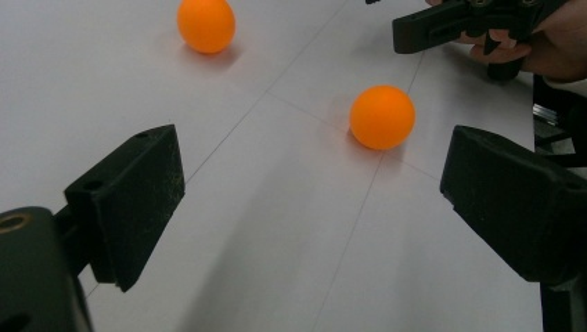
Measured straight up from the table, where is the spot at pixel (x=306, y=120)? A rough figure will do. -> Approximately 0.00 m.
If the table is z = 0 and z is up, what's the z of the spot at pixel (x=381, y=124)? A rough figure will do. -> Approximately 0.03 m.
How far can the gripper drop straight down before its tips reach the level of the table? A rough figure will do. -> Approximately 0.06 m.
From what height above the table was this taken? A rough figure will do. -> Approximately 0.15 m.
